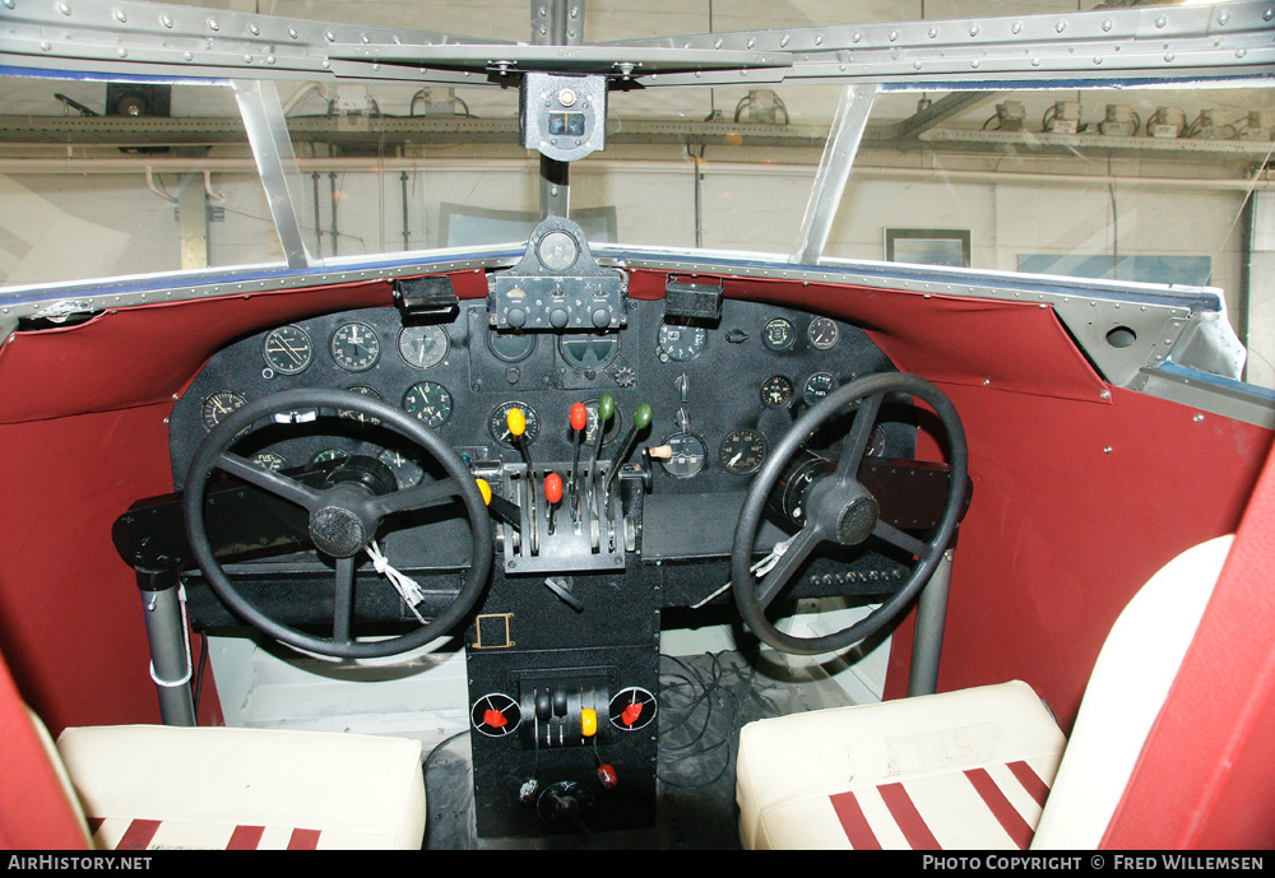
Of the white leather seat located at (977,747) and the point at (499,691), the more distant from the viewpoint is the point at (499,691).
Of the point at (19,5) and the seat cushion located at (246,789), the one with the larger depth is the seat cushion located at (246,789).
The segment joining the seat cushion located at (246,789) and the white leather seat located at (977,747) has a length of 86.5 cm.
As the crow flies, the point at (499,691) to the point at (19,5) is 106.2 cm.
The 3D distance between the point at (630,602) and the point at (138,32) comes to 97.1 cm.
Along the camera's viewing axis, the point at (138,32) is 87.2 cm out.
